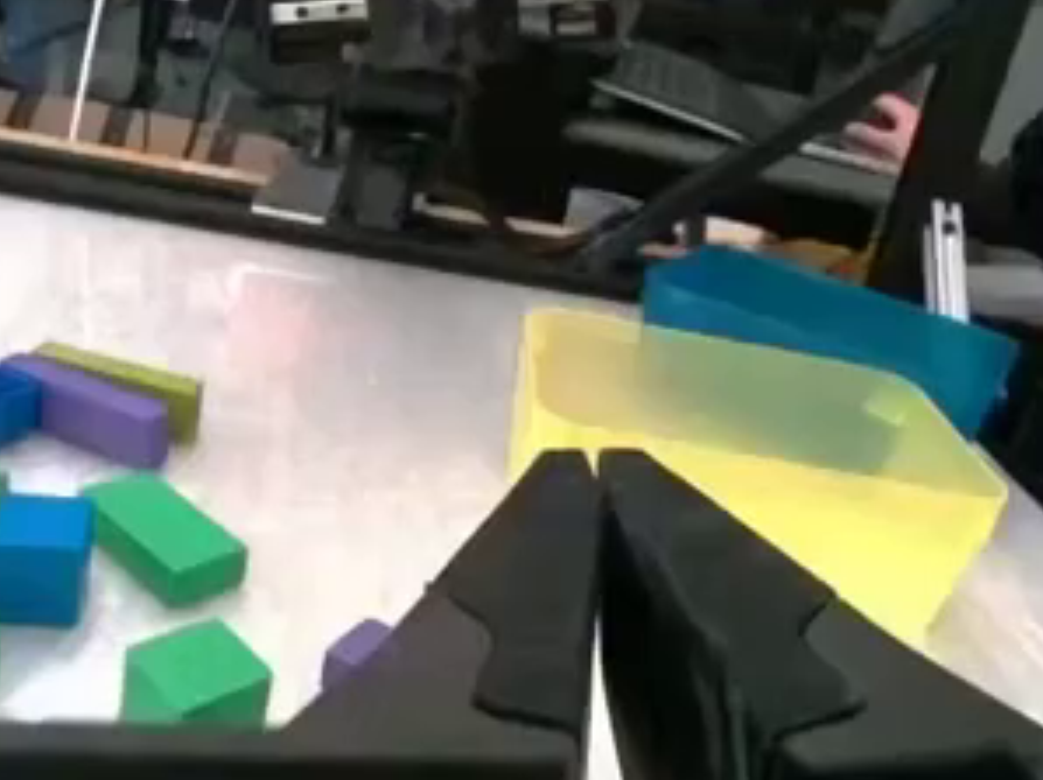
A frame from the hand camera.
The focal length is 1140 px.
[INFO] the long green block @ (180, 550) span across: 3.0 cm
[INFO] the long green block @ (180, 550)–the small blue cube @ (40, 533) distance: 4.7 cm
